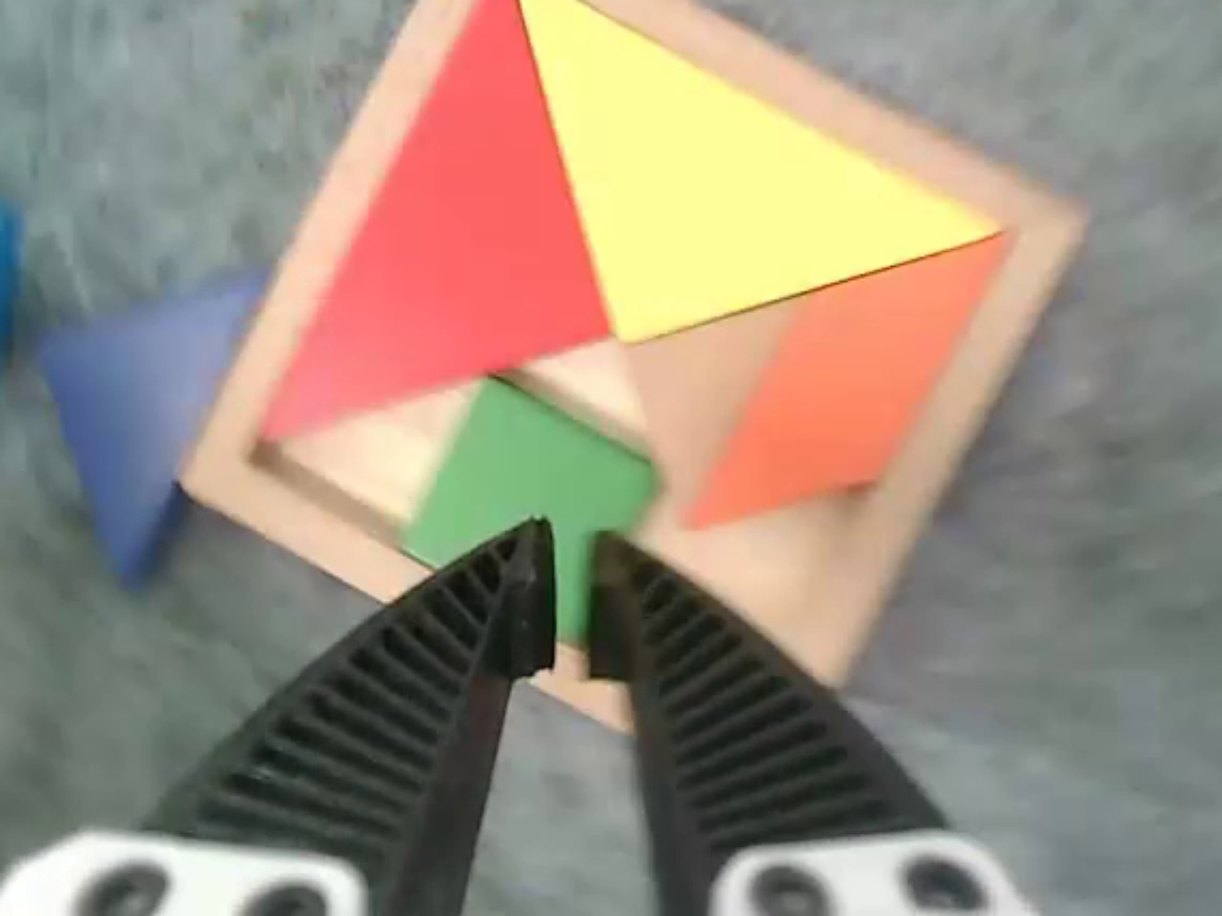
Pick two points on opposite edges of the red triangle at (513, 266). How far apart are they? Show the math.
Physical span ≈ 4.9 cm
Opposite edges: (376, 197), (605, 313)
Span in pixels = √((605 − 376)² + (313 − 197)²) = 257 px
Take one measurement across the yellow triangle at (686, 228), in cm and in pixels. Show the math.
Physical span ≈ 4.9 cm
Opposite edges: (628, 339), (756, 99)
Span in pixels = √((756 − 628)² + (339 − 99)²) = 272 px
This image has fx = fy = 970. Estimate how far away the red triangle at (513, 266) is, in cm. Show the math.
Distance from the camera = focal length × physical span / span in pixels = 970 × 4.9 / 257 = 18.5 cm
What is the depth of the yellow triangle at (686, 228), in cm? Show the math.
Distance from the camera = focal length × physical span / span in pixels = 970 × 4.9 / 272 = 17.5 cm
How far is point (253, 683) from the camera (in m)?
0.193
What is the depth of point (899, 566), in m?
0.181
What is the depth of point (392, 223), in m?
0.186
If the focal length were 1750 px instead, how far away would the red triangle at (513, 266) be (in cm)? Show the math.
Distance from the camera = focal length × physical span / span in pixels = 1750 × 4.9 / 257 = 33.4 cm
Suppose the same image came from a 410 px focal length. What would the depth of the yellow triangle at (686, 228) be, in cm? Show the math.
Distance from the camera = focal length × physical span / span in pixels = 410 × 4.9 / 272 = 7.4 cm
